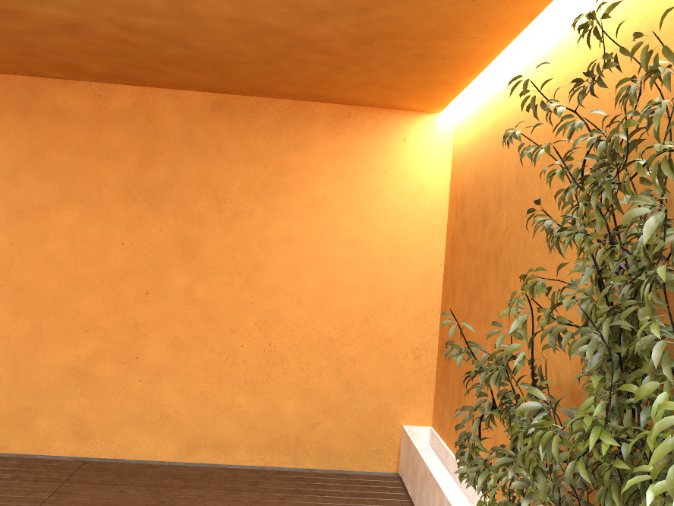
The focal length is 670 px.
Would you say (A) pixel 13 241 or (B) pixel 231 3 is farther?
(A) pixel 13 241

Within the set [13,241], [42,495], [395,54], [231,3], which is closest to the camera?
[231,3]

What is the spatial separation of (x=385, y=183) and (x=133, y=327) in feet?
7.71

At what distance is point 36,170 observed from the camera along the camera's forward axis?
539 cm

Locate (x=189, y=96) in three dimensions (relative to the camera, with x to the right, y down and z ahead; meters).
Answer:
(-1.19, -1.26, 5.47)

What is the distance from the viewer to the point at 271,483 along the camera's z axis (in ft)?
16.6

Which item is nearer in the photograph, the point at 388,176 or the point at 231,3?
the point at 231,3

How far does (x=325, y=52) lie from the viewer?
418 cm

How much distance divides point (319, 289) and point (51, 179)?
7.57ft

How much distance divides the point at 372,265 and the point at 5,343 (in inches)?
118

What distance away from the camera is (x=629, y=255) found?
1.99 m

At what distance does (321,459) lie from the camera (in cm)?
552

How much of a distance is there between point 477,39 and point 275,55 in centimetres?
131

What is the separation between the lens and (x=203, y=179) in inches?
215

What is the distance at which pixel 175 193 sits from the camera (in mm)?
5459

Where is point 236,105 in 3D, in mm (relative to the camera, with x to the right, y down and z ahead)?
(-815, -1190, 5490)

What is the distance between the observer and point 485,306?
4.28 m

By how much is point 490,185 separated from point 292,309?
1.99 meters

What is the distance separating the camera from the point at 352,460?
5.53 m

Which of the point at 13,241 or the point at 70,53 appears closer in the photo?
the point at 70,53

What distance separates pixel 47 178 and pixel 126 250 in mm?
835

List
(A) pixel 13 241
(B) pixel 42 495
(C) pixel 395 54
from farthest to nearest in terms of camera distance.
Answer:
(A) pixel 13 241
(B) pixel 42 495
(C) pixel 395 54

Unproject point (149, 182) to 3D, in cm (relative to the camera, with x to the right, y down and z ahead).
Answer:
(-151, -56, 545)
